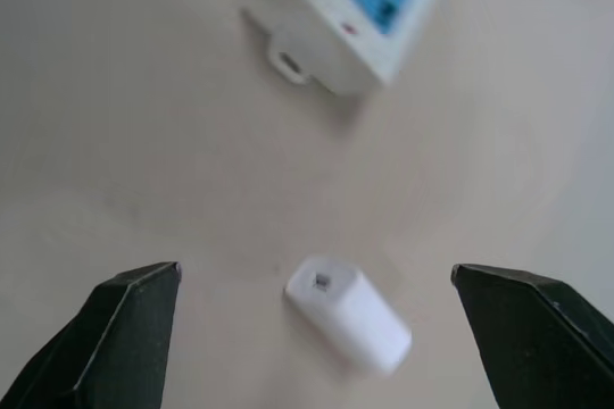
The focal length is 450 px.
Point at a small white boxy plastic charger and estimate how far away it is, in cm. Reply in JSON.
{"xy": [348, 315], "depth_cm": 18.8}
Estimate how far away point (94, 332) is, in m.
0.07
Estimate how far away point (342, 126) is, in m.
0.22
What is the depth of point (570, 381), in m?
0.07
